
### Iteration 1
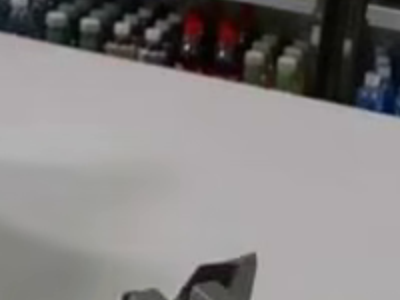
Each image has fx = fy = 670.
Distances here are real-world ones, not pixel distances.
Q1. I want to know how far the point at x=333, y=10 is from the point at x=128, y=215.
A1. 0.874 m


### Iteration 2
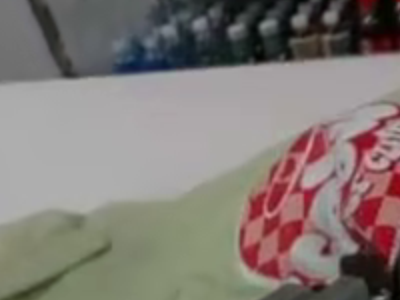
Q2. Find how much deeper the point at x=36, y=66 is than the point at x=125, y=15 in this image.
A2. 0.914 m

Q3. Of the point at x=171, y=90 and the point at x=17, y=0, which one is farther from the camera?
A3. The point at x=17, y=0

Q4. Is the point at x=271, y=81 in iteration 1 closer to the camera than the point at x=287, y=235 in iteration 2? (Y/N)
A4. N

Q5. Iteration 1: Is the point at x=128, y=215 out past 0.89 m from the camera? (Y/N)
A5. N

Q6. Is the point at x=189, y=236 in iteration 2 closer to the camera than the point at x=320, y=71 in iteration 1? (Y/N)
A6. Y

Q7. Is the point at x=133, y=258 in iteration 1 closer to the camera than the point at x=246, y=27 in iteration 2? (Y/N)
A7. Y

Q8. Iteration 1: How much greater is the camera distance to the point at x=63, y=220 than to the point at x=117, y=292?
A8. 0.059 m

